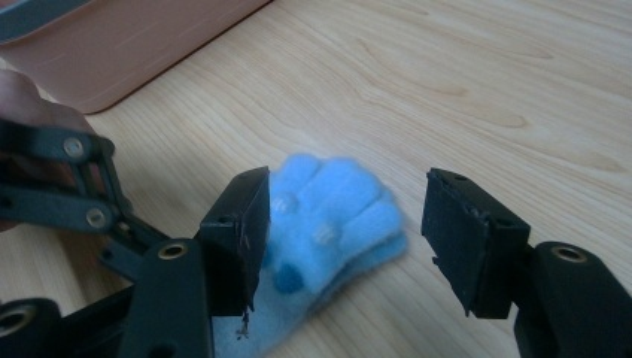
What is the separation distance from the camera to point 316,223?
159 millimetres

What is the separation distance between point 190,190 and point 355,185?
0.108m

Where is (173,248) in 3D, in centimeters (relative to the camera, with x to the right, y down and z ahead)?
(-2.9, 1.4, 6.7)

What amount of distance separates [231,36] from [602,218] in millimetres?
296

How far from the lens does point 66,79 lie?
9.21 inches

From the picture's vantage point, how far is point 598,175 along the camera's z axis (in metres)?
0.170

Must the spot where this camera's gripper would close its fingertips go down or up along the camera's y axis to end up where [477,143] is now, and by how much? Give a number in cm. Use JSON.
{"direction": "up", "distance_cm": 2.7}

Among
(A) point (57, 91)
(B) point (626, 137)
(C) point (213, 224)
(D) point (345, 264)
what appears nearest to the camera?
(C) point (213, 224)

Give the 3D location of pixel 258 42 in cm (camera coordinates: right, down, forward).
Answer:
(-5.0, -11.9, 28.3)

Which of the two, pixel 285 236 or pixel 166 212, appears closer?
pixel 285 236

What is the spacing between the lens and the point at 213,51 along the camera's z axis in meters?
0.286

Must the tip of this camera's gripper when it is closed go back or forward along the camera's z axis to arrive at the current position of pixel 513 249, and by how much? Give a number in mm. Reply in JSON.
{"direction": "back", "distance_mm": 47}

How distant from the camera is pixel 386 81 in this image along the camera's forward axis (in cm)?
23.2

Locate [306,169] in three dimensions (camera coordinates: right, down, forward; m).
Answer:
(-0.005, -0.005, 0.184)

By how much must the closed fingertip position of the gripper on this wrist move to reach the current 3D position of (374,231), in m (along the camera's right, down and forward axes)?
(0.019, 0.018, 0.040)

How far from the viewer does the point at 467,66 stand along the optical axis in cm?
22.7

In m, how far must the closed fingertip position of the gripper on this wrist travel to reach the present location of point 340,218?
0.049

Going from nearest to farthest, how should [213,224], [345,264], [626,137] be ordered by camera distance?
1. [213,224]
2. [345,264]
3. [626,137]

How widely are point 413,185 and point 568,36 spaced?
167mm

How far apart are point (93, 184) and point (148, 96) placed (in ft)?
0.668

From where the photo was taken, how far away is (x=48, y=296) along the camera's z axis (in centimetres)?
18.5

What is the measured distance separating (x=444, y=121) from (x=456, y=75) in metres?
0.044

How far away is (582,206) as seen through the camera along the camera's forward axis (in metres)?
0.162

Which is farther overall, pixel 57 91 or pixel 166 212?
pixel 57 91

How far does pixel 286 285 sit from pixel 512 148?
149mm

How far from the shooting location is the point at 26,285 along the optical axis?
19.1 centimetres

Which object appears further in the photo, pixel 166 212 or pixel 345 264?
pixel 166 212
